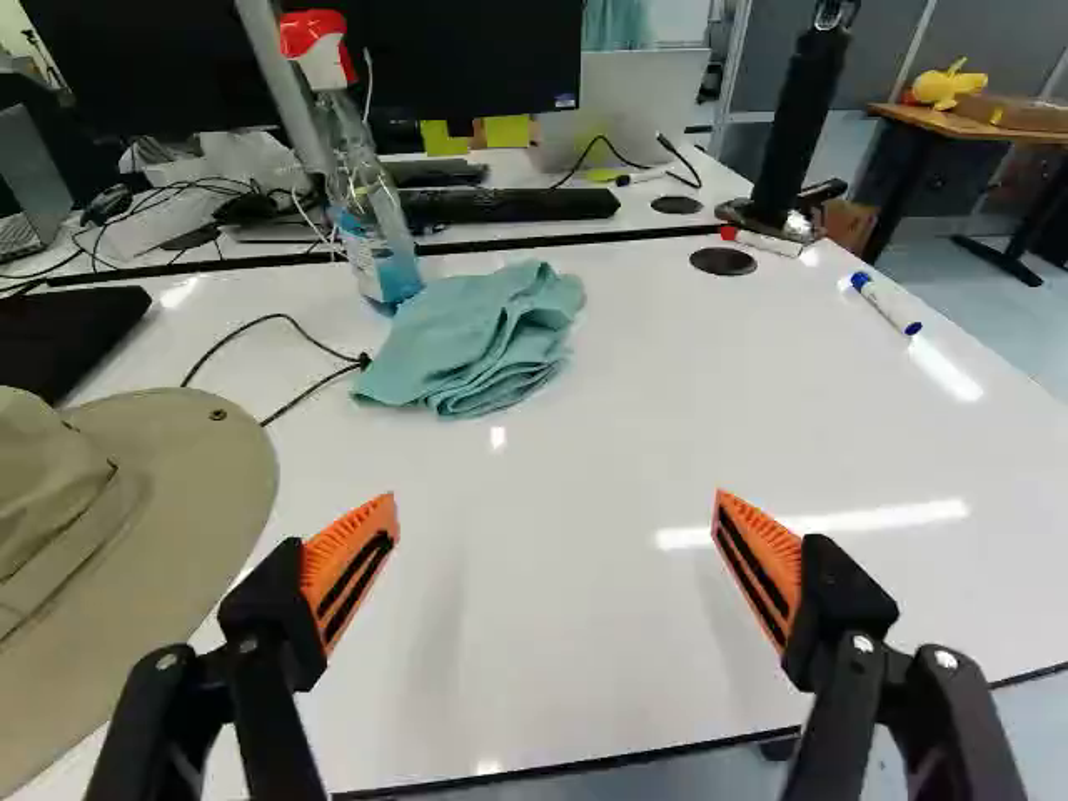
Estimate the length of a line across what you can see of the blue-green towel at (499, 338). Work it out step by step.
Physical span ≈ 20.1 cm
Edges: (365, 367), (573, 323)
Span in pixels = √((573 - 365)² + (367 - 323)²) = 213 px
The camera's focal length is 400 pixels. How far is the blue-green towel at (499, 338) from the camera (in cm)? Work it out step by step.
Distance from the camera = focal length · physical span / span in pixels = 400 · 20.1 / 213 = 37.7 cm
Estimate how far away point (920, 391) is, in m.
0.359
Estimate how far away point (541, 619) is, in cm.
22.8
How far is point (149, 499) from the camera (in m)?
0.271
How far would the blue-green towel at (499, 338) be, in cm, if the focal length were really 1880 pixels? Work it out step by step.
Distance from the camera = focal length · physical span / span in pixels = 1880 · 20.1 / 213 = 177.4 cm
